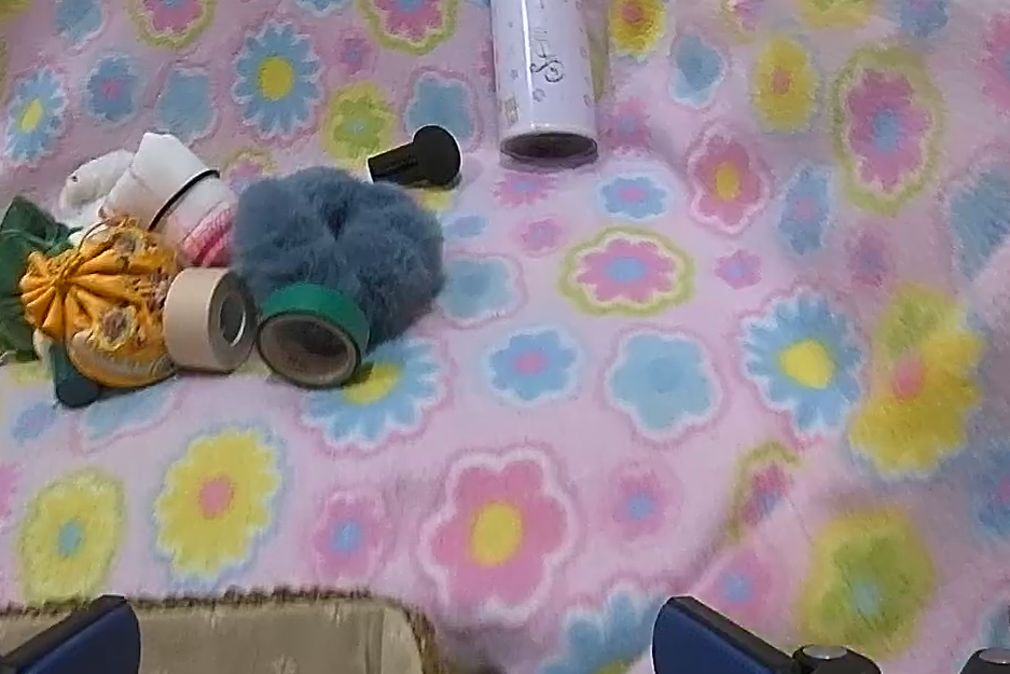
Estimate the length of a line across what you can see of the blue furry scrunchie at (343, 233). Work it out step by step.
Real size ≈ 10.4 cm
Opposite edges: (235, 214), (441, 283)
Apparent size = √((441 - 235)² + (283 - 214)²) = 217 px
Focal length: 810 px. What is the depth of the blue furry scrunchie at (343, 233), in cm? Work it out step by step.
Distance from the camera = focal length · real size / apparent size = 810 · 10.4 / 217 = 38.8 cm
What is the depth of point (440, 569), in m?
0.287
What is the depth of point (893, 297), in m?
0.261
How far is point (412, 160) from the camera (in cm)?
48.6
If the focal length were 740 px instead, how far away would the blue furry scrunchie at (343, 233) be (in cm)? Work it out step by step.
Distance from the camera = focal length · real size / apparent size = 740 · 10.4 / 217 = 35.5 cm
